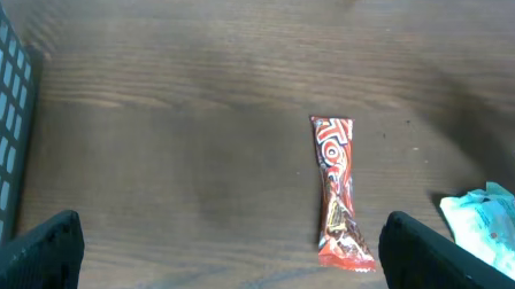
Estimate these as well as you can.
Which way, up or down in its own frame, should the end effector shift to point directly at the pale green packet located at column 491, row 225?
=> down
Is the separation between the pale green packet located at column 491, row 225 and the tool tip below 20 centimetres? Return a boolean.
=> false
